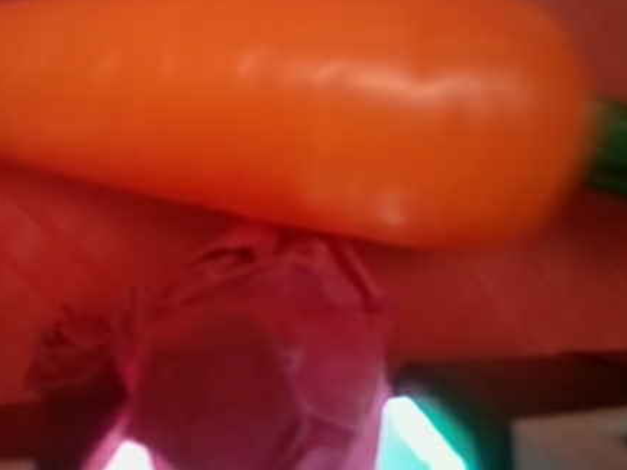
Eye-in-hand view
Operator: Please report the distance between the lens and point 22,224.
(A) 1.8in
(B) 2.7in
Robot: B
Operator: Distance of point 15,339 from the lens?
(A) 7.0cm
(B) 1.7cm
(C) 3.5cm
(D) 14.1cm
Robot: A
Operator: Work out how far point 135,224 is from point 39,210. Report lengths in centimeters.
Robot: 1.5cm
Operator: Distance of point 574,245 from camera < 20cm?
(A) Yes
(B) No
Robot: A
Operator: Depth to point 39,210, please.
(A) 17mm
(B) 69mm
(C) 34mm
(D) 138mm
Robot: B
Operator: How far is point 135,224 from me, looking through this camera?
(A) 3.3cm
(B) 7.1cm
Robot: B
